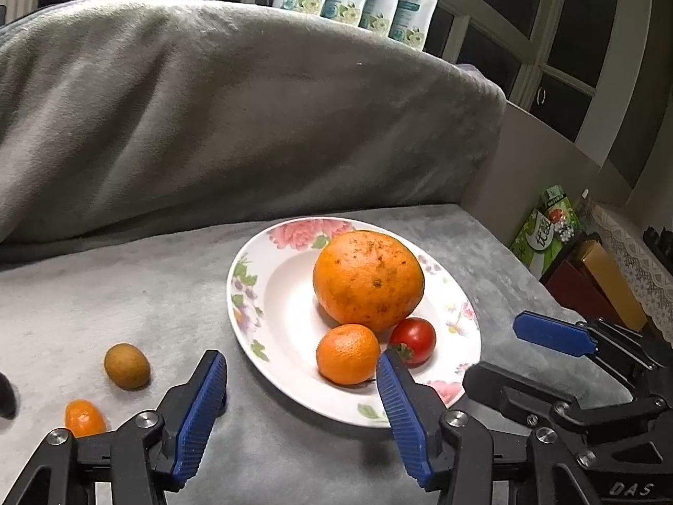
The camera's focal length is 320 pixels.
width of the small orange fruit at <350, 349> in scene - 0.04 metres
estimated 3D distance, the floral plate at <280, 323> to the small orange fruit at <350, 349> - 0.05 metres
